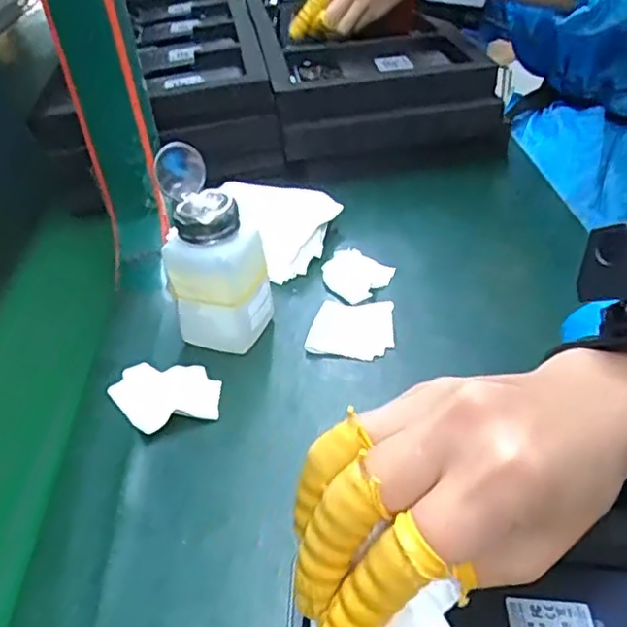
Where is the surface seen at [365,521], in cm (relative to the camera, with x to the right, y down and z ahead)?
(1.6, 6.5, 19.8)

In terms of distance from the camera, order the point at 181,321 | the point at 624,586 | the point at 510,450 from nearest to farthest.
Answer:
the point at 510,450 → the point at 624,586 → the point at 181,321

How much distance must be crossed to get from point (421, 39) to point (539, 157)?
0.885 ft

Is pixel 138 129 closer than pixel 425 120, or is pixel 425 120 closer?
pixel 138 129

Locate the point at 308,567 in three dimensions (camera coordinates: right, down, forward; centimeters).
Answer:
(-0.2, 8.3, 20.8)

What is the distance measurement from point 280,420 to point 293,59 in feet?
1.436

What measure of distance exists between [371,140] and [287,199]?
0.107 meters

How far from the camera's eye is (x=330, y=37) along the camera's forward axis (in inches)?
27.86

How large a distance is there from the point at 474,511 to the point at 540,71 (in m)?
0.876

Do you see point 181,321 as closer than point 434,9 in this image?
Yes

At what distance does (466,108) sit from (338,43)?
177 mm

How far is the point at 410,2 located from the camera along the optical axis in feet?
2.129

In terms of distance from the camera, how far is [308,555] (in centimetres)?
20.7

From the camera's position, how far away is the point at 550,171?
84.8 cm

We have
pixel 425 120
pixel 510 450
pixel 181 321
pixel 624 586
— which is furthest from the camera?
pixel 425 120

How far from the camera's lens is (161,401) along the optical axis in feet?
1.327

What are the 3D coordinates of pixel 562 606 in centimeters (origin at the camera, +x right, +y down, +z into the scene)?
(10.3, 12.1, 25.8)

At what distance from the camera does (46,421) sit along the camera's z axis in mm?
408

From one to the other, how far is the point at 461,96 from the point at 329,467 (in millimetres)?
487

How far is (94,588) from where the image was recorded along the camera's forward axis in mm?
314

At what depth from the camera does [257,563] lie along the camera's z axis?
0.316 metres

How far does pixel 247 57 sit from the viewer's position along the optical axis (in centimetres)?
66.0

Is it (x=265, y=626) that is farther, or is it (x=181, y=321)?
(x=181, y=321)
